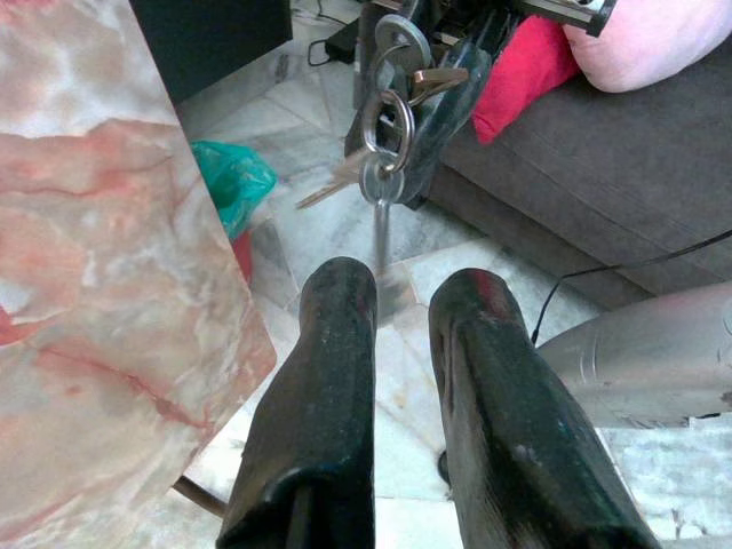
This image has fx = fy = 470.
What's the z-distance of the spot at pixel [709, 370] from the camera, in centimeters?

29.0 centimeters

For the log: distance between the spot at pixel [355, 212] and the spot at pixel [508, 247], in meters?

0.356 meters

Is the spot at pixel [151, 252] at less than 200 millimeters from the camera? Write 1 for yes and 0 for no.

0

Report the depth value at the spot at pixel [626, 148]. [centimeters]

68.9 centimeters

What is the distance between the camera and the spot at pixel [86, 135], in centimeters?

27.2 centimeters

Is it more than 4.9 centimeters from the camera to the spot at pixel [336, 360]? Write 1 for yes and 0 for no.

1

